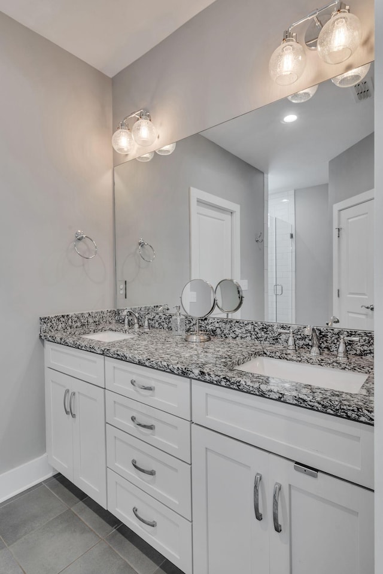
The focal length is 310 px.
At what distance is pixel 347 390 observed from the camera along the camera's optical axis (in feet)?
3.55

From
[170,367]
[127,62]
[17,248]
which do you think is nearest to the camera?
[170,367]

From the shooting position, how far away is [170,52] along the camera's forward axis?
1898 millimetres

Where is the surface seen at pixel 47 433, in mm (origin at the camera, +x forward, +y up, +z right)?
(1891, -900, -884)

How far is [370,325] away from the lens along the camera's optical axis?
1.26 meters

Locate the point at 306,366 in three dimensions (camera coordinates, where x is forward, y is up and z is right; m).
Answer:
(1.21, -0.31, 0.45)

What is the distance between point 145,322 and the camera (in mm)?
2102

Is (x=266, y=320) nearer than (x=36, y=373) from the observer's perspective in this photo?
Yes

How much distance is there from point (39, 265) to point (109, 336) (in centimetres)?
62

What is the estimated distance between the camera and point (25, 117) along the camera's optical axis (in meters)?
1.83

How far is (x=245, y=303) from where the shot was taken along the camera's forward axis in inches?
64.9

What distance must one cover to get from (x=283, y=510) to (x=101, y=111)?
2.54m

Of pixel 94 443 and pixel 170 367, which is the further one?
pixel 94 443

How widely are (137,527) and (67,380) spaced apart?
796 mm

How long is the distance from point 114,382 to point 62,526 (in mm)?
803

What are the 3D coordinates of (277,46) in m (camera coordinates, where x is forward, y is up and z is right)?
(1.43, 1.11, 0.40)

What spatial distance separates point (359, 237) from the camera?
127 centimetres

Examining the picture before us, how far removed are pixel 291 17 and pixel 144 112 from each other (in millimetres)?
958

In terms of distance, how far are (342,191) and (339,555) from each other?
126 centimetres

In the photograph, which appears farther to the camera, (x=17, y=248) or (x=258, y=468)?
(x=17, y=248)

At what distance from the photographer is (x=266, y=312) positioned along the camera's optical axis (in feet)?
5.14

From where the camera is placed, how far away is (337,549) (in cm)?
80

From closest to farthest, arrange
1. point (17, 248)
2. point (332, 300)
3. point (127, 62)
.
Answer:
point (332, 300) < point (17, 248) < point (127, 62)
